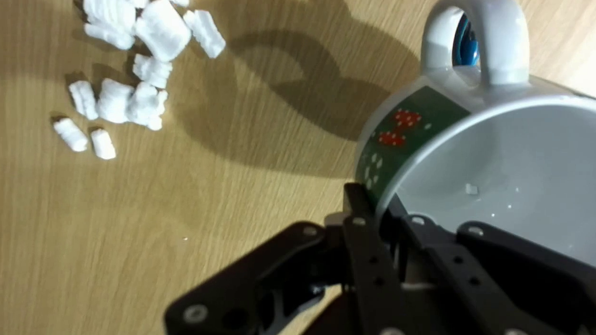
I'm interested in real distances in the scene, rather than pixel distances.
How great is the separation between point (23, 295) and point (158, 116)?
0.270m

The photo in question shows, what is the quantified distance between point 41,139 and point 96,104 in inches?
2.63

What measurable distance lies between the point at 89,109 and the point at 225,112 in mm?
96

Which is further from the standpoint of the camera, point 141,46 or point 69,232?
point 69,232

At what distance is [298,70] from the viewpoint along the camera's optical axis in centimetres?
23.8

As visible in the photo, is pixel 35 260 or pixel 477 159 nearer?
pixel 477 159

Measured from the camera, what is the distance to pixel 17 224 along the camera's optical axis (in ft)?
1.052

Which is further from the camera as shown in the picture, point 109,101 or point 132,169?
point 132,169

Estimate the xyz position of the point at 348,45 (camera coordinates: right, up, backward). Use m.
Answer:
(0.033, 0.080, -0.229)

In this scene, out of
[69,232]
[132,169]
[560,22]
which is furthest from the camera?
[69,232]

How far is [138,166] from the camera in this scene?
11.11 inches

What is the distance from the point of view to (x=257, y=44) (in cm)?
23.2

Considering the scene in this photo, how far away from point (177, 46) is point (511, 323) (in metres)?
0.226

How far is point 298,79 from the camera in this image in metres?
0.241

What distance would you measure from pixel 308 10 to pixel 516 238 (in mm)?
175

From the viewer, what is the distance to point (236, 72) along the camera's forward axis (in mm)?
242

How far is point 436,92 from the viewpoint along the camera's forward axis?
155 mm

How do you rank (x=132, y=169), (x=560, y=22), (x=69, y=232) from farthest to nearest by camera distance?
(x=69, y=232) > (x=132, y=169) > (x=560, y=22)

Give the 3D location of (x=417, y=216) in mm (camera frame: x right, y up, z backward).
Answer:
(45, -19, -130)

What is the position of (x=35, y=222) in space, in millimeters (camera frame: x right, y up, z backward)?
(-236, -50, -318)

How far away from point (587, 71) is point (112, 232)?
392 millimetres

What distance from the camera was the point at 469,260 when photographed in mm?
96

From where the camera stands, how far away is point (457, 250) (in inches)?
4.01
